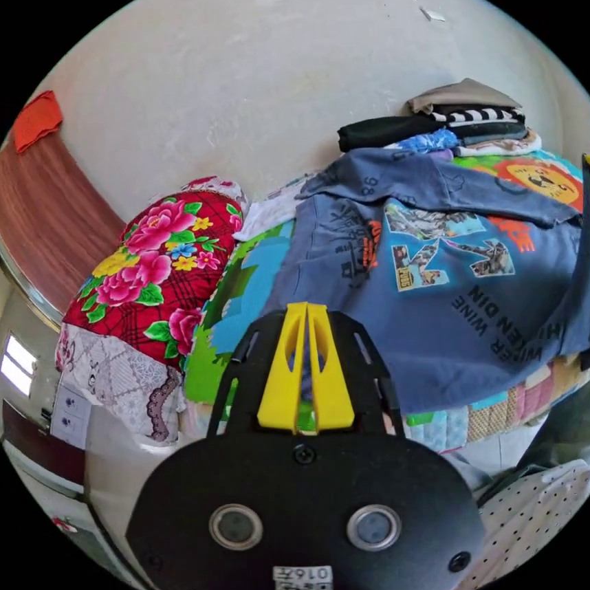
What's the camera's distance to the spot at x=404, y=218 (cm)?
About 38.2 centimetres
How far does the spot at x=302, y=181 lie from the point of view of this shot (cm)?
About 99.4 centimetres
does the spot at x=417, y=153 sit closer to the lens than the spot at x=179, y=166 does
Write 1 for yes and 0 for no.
1
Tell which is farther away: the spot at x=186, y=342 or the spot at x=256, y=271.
The spot at x=256, y=271
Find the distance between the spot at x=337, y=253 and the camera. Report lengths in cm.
About 43.1 centimetres
